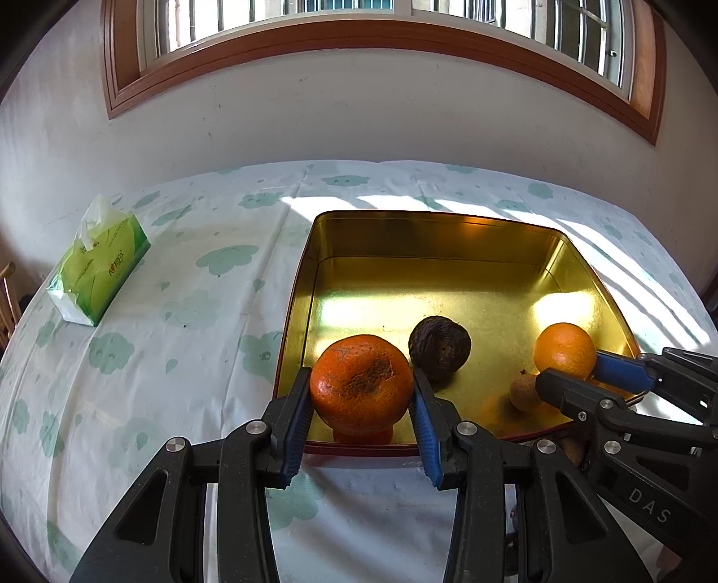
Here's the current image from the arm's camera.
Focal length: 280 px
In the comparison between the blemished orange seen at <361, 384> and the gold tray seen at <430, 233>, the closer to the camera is the blemished orange.
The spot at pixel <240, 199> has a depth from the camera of 13.5 inches.
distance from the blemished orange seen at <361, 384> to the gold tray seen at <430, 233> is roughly 6.7 inches
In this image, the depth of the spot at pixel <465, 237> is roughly 8.9 inches.
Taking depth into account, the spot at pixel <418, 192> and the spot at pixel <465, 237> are 5.8 inches apart.
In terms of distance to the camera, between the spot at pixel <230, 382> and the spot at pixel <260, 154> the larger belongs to the spot at pixel <260, 154>.
